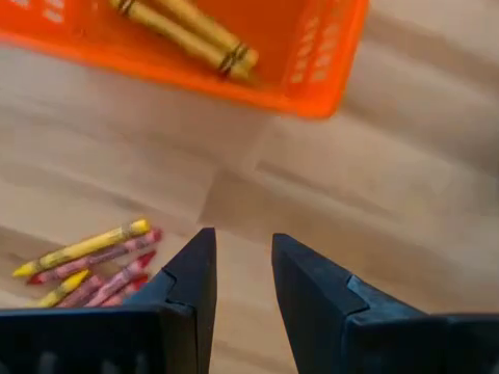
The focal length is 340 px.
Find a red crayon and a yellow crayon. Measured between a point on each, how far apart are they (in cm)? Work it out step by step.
Red crayon: at (138, 243), depth ≈ 21.4 cm
Yellow crayon: at (117, 235), depth ≈ 21.0 cm
Gap in the image plane ≈ 1.3 cm
Depth gap = 21.4 - 21.0 = 0.4 cm
Distance = √(gap in the image plane² + depth gap²) = √(1.3² + 0.4²) = 1.4 cm
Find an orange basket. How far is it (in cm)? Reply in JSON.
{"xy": [303, 32], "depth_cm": 18.3}
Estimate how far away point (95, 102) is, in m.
0.20
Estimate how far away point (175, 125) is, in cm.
20.0
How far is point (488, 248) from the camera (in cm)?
22.5
